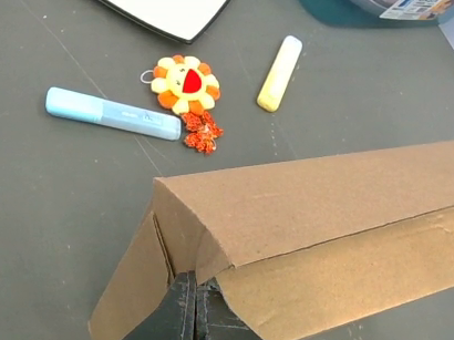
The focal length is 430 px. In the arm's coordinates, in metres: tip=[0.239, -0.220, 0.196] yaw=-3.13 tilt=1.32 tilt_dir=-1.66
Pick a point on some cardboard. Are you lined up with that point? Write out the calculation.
Cardboard: pixel (240, 233)
Going straight down, the gripper lands at: (196, 284)
Gap right in the image ≈ 0.005 m
Gap up in the image ≈ 0.009 m
Image right, in the arm's axes = (cos(yaw), sin(yaw)) = (cos(-3.13), sin(-3.13)) = (-1.000, -0.012)
Image up, in the arm's axes = (-sin(yaw), cos(yaw)) = (0.012, -1.000)
Move = gap right * image right + gap up * image up = 0.005 * (-1.000, -0.012) + 0.009 * (0.012, -1.000) = (-0.005, -0.009) m
Goal = tip + move = (0.239, -0.220) + (-0.005, -0.009) = (0.234, -0.229) m
Length of the move = sqrt((-0.005)^2 + (-0.009)^2) = 0.010 m
Lined up (within 0.02 m)? 0.010 < 0.02, so yes
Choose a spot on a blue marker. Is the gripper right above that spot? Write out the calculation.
Blue marker: pixel (63, 103)
Going straight down, the gripper lands at: (196, 284)
Gap right in the image ≈ -0.056 m
Gap up in the image ≈ 0.199 m
Image right, in the arm's axes = (cos(yaw), sin(yaw)) = (cos(-3.13), sin(-3.13)) = (-1.000, -0.012)
Image up, in the arm's axes = (-sin(yaw), cos(yaw)) = (0.012, -1.000)
Move = gap right * image right + gap up * image up = -0.056 * (-1.000, -0.012) + 0.199 * (0.012, -1.000) = (0.058, -0.198) m
Goal = tip + move = (0.239, -0.220) + (0.058, -0.198) = (0.297, -0.418) m
Length of the move = sqrt(0.058^2 + (-0.198)^2) = 0.206 m
Lined up (within 0.02 m)? 0.206 >= 0.02, so no
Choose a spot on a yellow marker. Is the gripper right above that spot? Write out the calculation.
Yellow marker: pixel (272, 90)
Going straight down, the gripper lands at: (196, 284)
Gap right in the image ≈ 0.148 m
Gap up in the image ≈ 0.278 m
Image right, in the arm's axes = (cos(yaw), sin(yaw)) = (cos(-3.13), sin(-3.13)) = (-1.000, -0.012)
Image up, in the arm's axes = (-sin(yaw), cos(yaw)) = (0.012, -1.000)
Move = gap right * image right + gap up * image up = 0.148 * (-1.000, -0.012) + 0.278 * (0.012, -1.000) = (-0.145, -0.280) m
Goal = tip + move = (0.239, -0.220) + (-0.145, -0.280) = (0.094, -0.500) m
Length of the move = sqrt((-0.145)^2 + (-0.280)^2) = 0.315 m
Lined up (within 0.02 m)? 0.315 >= 0.02, so no
